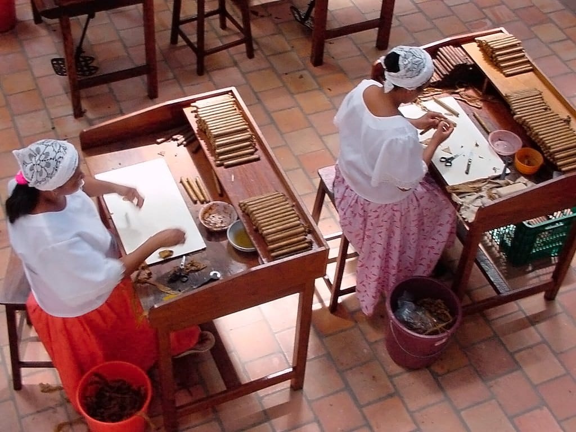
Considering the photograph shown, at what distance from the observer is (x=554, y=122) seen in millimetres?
3656

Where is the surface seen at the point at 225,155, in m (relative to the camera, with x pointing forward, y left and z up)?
(3.41, 0.29, 0.29)

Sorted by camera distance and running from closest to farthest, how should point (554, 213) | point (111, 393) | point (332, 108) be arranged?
point (111, 393) → point (554, 213) → point (332, 108)

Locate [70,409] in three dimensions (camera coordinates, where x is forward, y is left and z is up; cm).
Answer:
(357, 108, -96)

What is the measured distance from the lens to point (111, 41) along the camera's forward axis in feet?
18.6

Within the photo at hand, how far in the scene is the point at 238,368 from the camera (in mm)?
3775

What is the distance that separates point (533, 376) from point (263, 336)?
57.2 inches

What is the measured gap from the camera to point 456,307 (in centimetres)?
364

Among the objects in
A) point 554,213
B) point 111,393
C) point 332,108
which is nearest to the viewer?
point 111,393

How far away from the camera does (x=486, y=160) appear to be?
141 inches

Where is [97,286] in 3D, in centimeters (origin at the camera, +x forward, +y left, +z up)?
(291, 77, -28)

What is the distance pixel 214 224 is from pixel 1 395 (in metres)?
1.45

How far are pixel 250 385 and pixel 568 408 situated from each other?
1.64 meters

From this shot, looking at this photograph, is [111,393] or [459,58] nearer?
[111,393]

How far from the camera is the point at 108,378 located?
3.36 meters

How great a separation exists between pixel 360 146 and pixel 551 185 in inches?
35.9

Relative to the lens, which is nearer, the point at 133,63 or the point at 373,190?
the point at 373,190

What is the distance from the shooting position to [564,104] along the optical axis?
3.80m

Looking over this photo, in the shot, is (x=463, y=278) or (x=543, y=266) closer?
(x=463, y=278)

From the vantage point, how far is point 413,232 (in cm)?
359

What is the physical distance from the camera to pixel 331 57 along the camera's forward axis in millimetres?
5703

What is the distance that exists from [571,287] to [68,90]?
12.1ft

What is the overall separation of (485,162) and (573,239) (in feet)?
2.31
